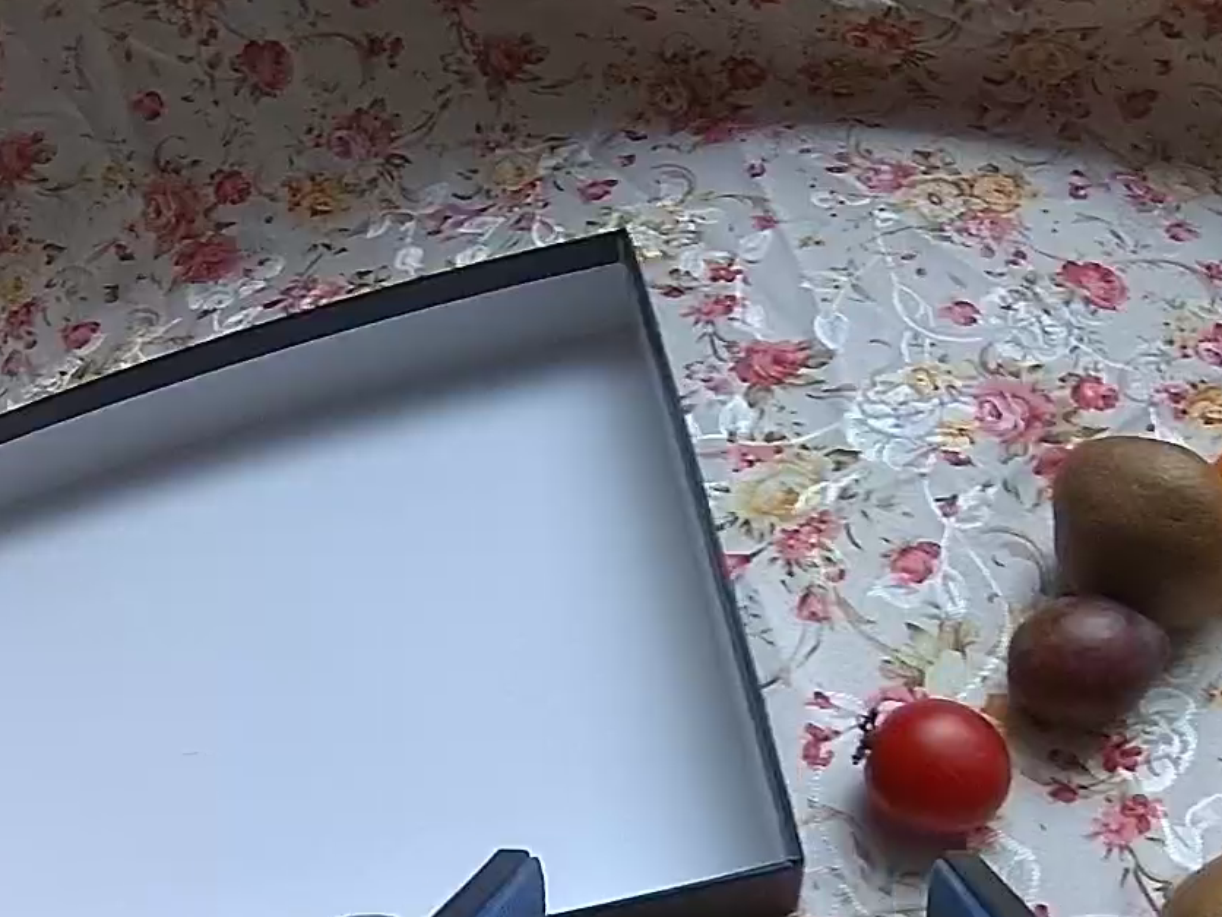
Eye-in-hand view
(1) Suppose two copies of the tomato at (931, 759) slid sideways at the same speed in opposite directions. Which way, left or right, is the one that exits the photo last going?
Solution: Left
(2) If this photo were rotated 180 degrees, would the tomato at (931, 759) end up right of centre?
Solution: No
